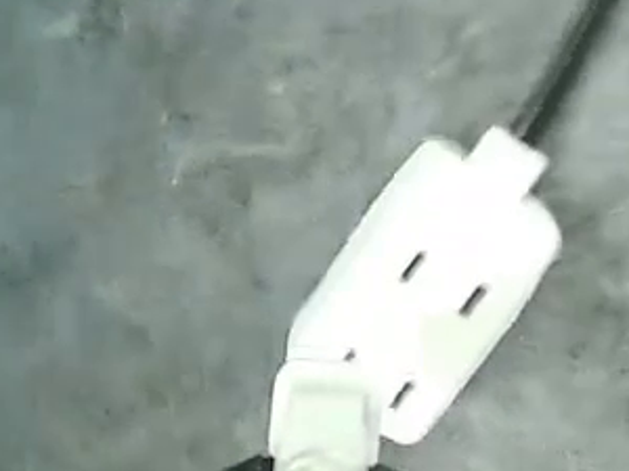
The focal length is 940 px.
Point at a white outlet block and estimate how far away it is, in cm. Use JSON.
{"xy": [428, 283], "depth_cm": 16.0}
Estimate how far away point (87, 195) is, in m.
0.175
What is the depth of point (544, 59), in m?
0.164
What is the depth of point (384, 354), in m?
0.165
